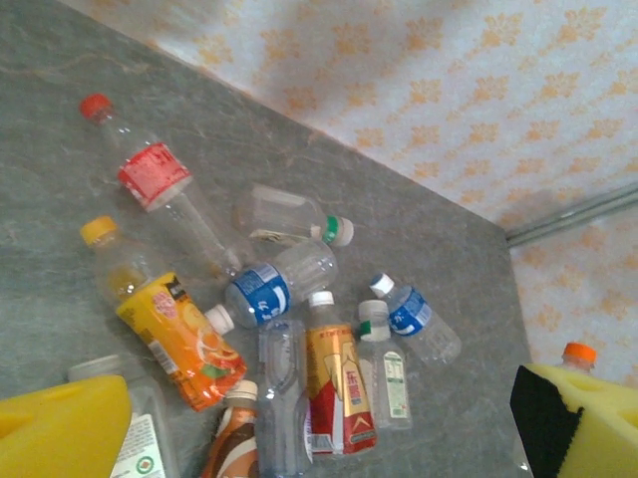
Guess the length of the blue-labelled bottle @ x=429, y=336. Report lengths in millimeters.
Around 166 millimeters long.
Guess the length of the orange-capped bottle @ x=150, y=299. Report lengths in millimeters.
Around 199 millimeters long.
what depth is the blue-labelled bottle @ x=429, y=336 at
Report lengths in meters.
0.561 meters.
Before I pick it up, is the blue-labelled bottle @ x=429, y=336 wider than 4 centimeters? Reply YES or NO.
YES
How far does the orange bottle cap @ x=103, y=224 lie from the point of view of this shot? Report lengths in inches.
That's 14.2 inches.
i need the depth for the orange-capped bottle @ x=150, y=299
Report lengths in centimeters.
The depth is 34.9 centimeters.
